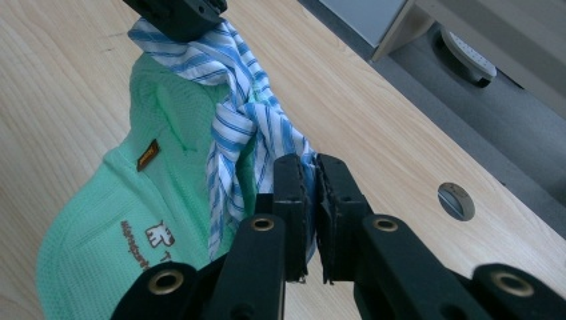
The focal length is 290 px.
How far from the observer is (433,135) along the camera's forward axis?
386mm

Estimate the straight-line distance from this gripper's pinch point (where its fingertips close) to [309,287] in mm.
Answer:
170

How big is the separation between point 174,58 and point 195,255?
0.16 metres

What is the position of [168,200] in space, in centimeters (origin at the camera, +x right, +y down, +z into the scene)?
(-8.9, 3.2, 22.8)

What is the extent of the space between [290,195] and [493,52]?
50.85 inches

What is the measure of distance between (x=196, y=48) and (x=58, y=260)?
0.672ft

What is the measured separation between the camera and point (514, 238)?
0.33 m

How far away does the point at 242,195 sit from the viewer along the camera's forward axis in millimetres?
114

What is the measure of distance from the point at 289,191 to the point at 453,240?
304 mm

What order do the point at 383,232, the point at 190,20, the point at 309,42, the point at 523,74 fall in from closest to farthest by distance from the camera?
the point at 383,232, the point at 190,20, the point at 309,42, the point at 523,74

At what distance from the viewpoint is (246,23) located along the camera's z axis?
1.335ft

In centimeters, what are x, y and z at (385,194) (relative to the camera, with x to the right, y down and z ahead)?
(11.2, 3.8, 31.8)

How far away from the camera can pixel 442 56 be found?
4.987 ft

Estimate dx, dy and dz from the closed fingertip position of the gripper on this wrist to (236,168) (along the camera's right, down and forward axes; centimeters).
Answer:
(-2.7, -0.3, 0.1)

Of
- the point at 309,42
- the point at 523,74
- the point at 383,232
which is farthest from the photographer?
the point at 523,74

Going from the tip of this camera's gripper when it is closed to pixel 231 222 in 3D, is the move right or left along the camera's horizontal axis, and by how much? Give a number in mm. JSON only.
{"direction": "left", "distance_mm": 29}

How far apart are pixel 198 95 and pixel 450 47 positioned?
1.71m

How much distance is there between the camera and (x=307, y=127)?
33.8 centimetres

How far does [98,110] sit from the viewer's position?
282mm

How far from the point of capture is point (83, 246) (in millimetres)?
218

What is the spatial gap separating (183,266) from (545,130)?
1.88 m

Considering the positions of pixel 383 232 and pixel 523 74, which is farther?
pixel 523 74

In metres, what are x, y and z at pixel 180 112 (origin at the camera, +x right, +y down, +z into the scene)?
(-0.056, -0.026, 0.160)

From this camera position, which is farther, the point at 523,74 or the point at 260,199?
the point at 523,74

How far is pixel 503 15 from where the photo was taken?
97.0 cm

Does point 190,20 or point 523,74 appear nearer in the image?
point 190,20

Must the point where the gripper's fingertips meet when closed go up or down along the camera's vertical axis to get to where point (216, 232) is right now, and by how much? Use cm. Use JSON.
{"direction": "down", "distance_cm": 2.1}
